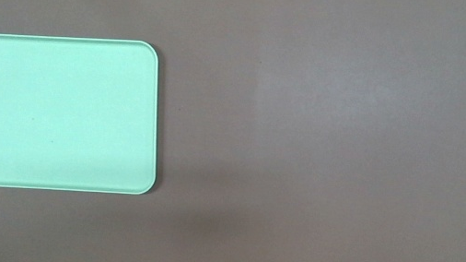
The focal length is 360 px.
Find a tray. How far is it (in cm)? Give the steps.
Location: (64, 105)
Opposite edges: (61, 189), (68, 38)
Size in pixels = √((68 - 61)² + (189 - 38)²) = 151 px
Physical size ≈ 26.8 cm
Depth = focal length · physical size / size in pixels = 360 · 26.8 / 151 = 63.9 cm
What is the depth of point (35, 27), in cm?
61.6
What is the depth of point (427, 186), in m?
0.629
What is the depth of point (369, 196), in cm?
63.4
